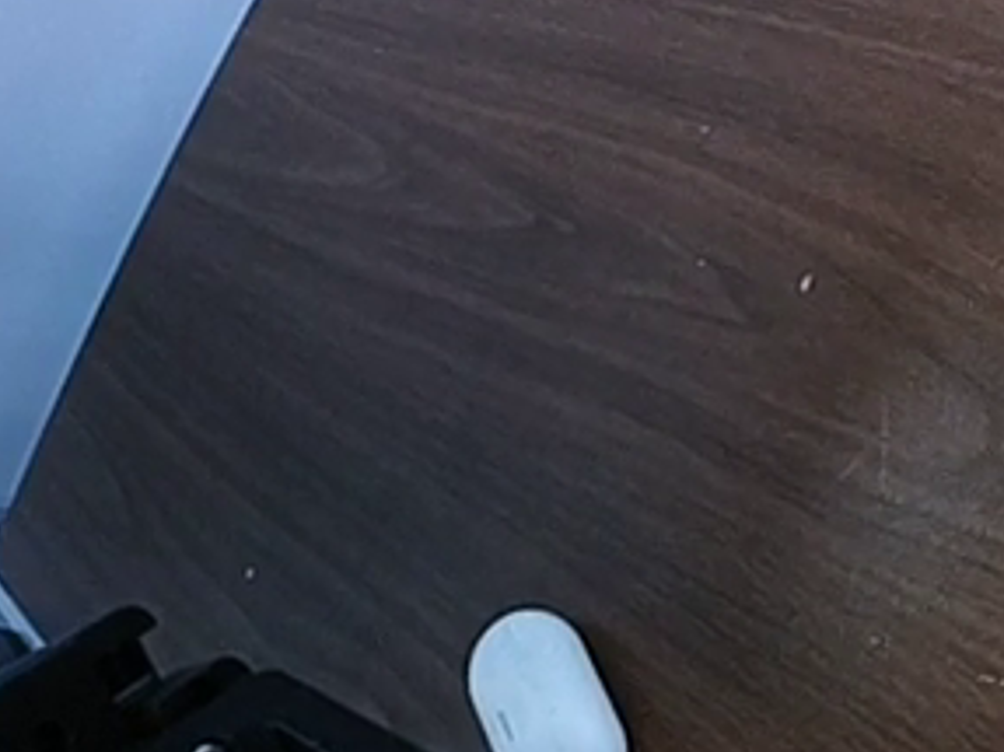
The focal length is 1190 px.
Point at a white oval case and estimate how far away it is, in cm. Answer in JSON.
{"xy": [547, 704], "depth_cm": 34.1}
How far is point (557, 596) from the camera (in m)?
0.37
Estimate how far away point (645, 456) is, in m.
0.36
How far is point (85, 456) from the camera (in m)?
0.58
